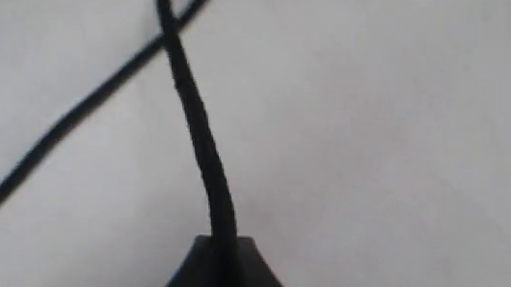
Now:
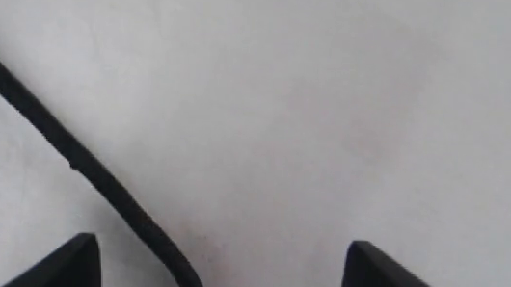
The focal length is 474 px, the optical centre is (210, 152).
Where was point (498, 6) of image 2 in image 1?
out of view
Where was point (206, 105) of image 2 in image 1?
[362, 216]
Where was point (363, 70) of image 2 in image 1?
[452, 225]
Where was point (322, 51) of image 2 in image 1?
[433, 207]
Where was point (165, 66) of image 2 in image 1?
[347, 187]
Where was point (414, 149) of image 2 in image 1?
[470, 282]
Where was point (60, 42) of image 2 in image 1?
[297, 157]
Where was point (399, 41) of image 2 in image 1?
[476, 215]
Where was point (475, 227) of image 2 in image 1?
out of view
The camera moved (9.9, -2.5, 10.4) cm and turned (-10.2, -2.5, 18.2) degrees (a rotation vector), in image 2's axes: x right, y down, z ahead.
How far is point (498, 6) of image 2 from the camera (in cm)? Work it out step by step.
In image 1: out of view, so can't triangulate
Depth ≈ 18.1 cm
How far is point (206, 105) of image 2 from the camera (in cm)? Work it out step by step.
In image 1: (362, 216)
Lens distortion: small
Corrected for the turn = (362, 216) rotated by (10.2, 2.5, -18.2) degrees = (384, 78)
Disparity in x = 384 − 206 = 178 px
Pixels from centre = 384 − 210 = 174 px
Depth = (focal length × move right − pixels from centre × move ahead) / disparity = (474 × 9.9 − 174 × 10.4) / 178 = (4692.6 − 1809.6) / 178 = 2883 / 178 = 16.2 cm
